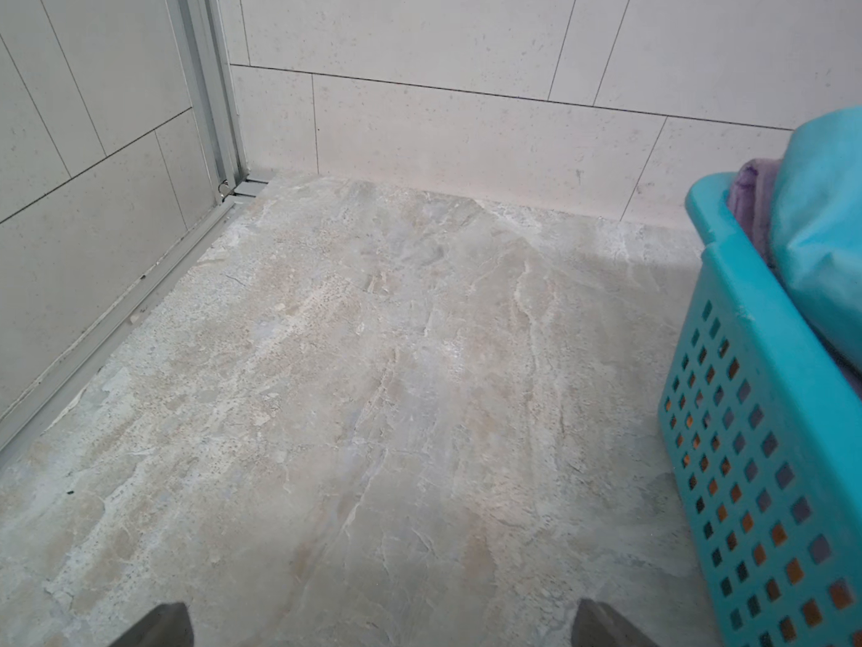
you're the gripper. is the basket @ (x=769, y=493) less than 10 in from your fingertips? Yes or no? Yes.
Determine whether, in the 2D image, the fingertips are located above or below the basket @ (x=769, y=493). Below.
